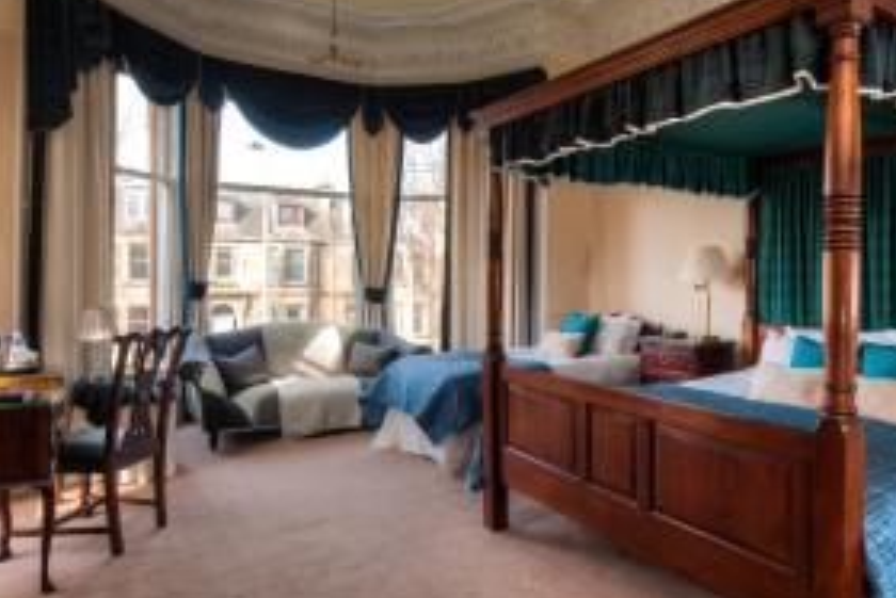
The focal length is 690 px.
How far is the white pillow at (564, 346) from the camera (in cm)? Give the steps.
Opposite edges: (538, 346), (583, 346)
Actual size ≈ 37.2 cm
Size in pixels = 583 - 538 = 45 px
Distance from the camera = focal length · actual size / size in pixels = 690 · 37.2 / 45 = 570.4 cm
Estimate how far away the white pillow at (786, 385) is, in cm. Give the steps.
Opposite edges: (749, 381), (824, 390)
Actual size ≈ 37.2 cm
Size in pixels = √((824 - 749)² + (390 - 381)²) = 76 px
Distance from the camera = focal length · actual size / size in pixels = 690 · 37.2 / 76 = 337.7 cm
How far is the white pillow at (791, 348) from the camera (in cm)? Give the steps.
Opposite edges: (761, 345), (824, 350)
Actual size ≈ 37.1 cm
Size in pixels = √((824 - 761)² + (350 - 345)²) = 63 px
Distance from the camera = focal length · actual size / size in pixels = 690 · 37.1 / 63 = 406.3 cm
